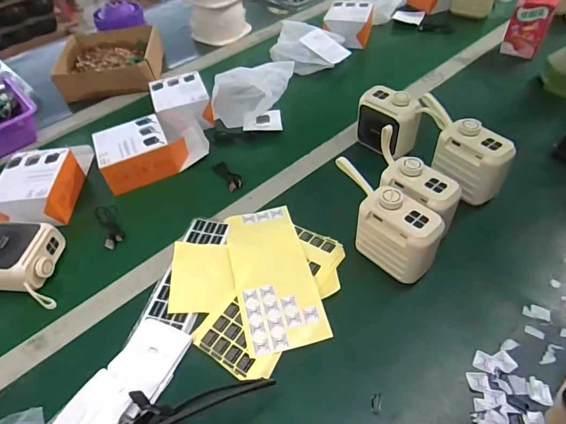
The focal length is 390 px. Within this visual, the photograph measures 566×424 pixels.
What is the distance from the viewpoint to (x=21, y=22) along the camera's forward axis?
6.412 feet

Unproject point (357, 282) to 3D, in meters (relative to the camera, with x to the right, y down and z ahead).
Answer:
(0.090, 0.086, 0.476)

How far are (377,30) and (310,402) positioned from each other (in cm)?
91.7

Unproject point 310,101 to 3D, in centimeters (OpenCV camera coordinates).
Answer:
(5.3, -21.7, 76.1)

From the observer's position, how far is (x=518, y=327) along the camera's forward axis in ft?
1.42

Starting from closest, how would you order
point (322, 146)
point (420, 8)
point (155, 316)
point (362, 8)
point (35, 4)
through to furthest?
1. point (155, 316)
2. point (322, 146)
3. point (362, 8)
4. point (420, 8)
5. point (35, 4)

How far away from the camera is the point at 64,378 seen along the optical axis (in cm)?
41.5

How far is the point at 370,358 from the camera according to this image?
1.375 ft

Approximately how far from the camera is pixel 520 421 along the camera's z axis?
1.222 ft

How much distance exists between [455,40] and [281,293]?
0.87 m

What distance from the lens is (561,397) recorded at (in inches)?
40.93

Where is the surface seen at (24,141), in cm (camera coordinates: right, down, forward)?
(-49.0, -13.4, 71.7)

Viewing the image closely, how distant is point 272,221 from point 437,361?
10.43 inches

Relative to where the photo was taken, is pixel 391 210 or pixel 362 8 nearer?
pixel 391 210

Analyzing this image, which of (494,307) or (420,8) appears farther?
(420,8)

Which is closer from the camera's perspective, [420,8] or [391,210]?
[391,210]

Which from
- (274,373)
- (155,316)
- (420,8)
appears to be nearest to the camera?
(274,373)

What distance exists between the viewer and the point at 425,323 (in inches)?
17.40

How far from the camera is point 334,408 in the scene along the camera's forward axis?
1.283 feet

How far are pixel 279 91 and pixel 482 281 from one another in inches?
19.99

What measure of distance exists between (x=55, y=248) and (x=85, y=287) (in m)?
0.07

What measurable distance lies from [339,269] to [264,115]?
0.37 m

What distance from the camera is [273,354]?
1.397 ft
